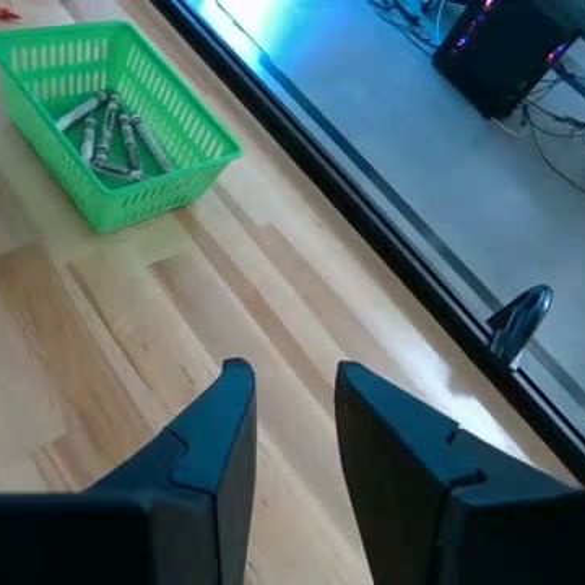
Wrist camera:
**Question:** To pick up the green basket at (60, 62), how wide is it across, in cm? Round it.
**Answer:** around 15 cm

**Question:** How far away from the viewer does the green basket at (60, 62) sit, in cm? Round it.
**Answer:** around 38 cm

